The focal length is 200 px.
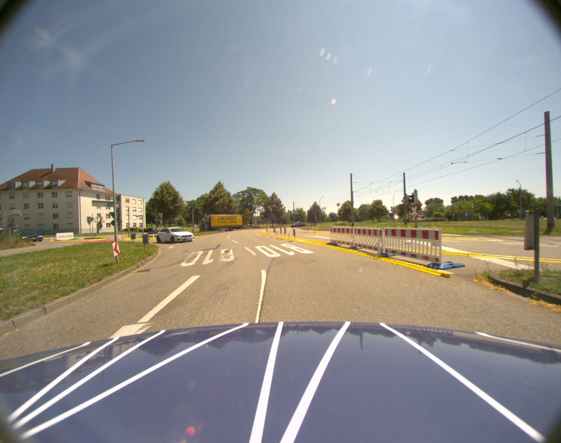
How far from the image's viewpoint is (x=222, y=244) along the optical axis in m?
15.3

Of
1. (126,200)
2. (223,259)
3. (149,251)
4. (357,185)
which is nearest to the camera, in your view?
(223,259)

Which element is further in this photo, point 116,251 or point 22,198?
point 22,198

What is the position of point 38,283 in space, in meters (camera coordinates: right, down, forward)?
(-7.23, 1.76, 5.85)

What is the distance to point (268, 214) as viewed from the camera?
2508 inches

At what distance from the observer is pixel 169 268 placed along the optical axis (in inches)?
308

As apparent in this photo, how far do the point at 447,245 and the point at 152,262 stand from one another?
11132mm

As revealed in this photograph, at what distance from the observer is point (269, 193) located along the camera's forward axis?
215 feet

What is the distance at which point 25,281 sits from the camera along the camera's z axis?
6.19m

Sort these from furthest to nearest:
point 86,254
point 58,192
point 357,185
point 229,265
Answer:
point 58,192 > point 357,185 > point 86,254 > point 229,265

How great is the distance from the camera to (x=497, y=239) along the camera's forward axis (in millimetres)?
10855

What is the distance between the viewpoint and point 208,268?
743cm

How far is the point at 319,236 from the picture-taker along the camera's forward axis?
55.4ft

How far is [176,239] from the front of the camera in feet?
55.7

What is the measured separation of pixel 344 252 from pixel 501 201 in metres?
98.7

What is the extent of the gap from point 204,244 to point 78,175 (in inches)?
2521

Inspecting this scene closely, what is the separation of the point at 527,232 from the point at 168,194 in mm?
51131

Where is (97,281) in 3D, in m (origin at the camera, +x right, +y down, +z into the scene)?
(-5.20, 1.63, 5.56)

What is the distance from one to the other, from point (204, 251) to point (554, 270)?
1356 cm

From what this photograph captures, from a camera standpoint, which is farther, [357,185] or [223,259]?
[357,185]

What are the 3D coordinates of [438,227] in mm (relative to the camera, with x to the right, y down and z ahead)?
(17270, 384, 21642)

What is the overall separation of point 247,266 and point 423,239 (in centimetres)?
581

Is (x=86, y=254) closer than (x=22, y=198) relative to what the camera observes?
Yes
